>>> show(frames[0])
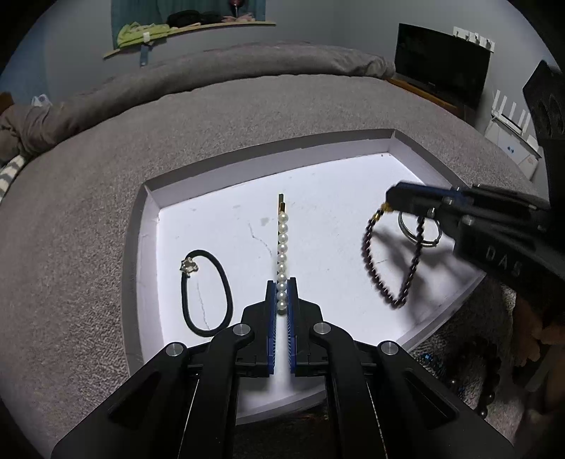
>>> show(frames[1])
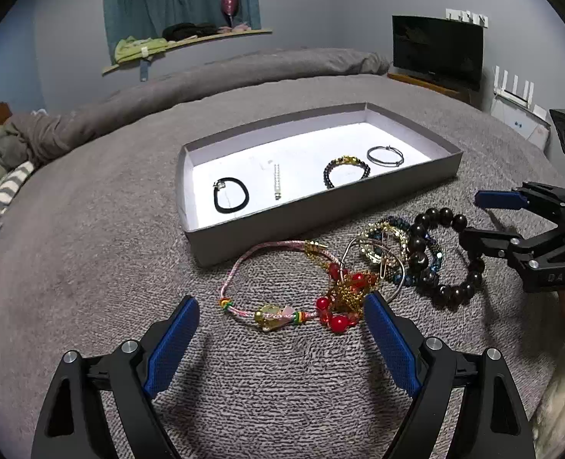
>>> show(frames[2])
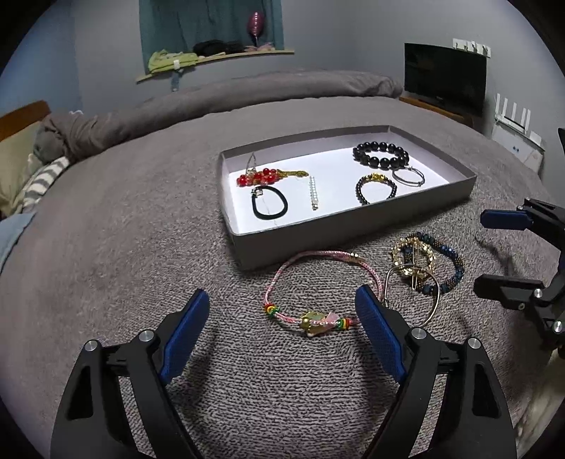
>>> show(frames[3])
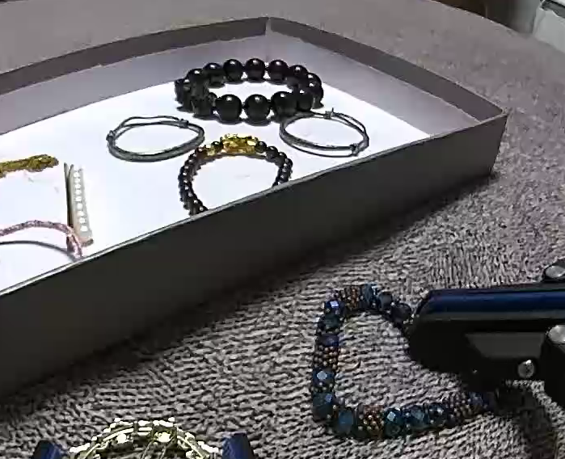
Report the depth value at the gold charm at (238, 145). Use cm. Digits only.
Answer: 23.2
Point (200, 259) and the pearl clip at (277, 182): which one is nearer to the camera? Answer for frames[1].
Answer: point (200, 259)
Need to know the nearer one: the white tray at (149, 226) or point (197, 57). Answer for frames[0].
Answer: white tray at (149, 226)
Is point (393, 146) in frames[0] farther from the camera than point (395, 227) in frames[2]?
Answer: yes
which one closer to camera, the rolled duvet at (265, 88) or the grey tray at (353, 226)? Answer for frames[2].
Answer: grey tray
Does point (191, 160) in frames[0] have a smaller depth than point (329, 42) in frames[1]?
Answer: yes
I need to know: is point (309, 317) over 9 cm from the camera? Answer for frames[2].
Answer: yes
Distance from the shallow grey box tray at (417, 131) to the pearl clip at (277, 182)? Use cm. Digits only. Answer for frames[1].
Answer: 20.5
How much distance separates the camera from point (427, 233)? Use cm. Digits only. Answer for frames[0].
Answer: 16.6
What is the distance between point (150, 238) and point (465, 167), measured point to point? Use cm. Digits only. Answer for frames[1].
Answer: 37.5
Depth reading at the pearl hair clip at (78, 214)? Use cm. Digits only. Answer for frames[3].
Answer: 18.4
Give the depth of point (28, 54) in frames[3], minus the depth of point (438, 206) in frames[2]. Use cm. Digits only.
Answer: 20.3
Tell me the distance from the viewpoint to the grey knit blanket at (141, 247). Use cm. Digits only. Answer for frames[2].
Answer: 19.2
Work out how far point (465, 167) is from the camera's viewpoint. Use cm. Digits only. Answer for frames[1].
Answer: 23.2
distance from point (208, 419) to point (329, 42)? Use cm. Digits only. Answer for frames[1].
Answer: 289.1
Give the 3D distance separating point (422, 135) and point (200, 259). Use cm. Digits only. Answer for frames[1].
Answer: 29.7
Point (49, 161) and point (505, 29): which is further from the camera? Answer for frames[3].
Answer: point (505, 29)
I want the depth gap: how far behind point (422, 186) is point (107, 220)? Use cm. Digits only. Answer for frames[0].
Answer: 6.0
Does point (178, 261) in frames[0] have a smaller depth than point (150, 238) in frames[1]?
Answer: yes
